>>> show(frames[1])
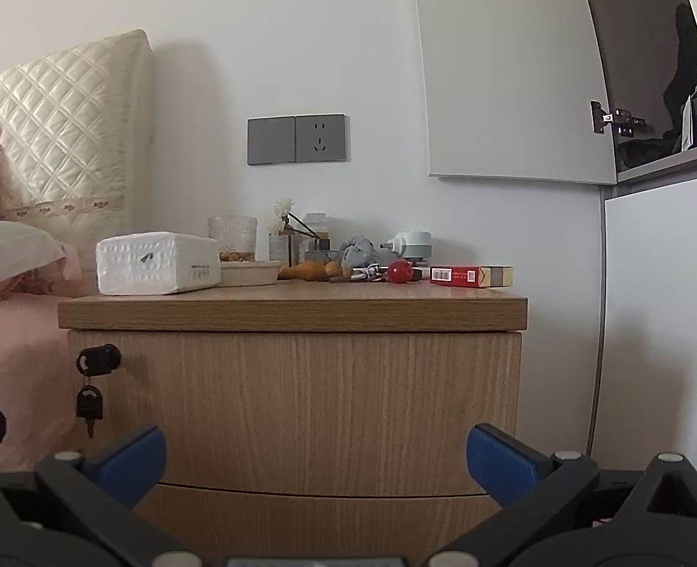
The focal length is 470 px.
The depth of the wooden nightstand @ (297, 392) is 14 inches.
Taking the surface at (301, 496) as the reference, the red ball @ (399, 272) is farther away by 9 inches.
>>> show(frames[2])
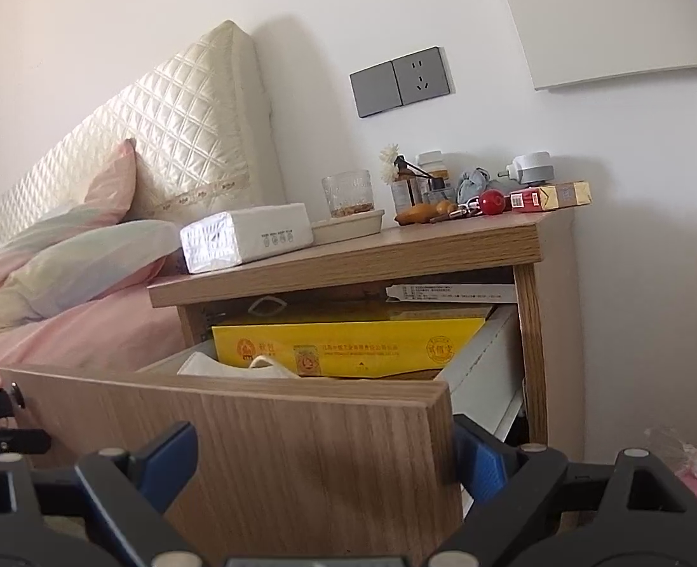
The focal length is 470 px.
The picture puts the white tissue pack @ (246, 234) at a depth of 19 inches.
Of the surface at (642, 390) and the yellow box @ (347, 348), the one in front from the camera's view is the yellow box @ (347, 348).
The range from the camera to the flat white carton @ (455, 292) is 14 inches.
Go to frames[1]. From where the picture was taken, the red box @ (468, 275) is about 19 inches away.
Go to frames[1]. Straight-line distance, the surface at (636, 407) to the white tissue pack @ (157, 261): 27 inches.
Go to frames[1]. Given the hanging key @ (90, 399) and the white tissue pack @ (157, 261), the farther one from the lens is the white tissue pack.
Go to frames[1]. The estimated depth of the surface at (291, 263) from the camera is 31 inches.
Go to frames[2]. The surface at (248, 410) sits 6 inches from the camera.
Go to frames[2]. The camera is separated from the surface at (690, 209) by 22 inches.
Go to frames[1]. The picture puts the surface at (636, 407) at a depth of 24 inches.
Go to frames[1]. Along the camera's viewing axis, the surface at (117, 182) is 29 inches out.
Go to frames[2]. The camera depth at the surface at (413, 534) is 5 inches.
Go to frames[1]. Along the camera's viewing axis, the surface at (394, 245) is 30 inches out.
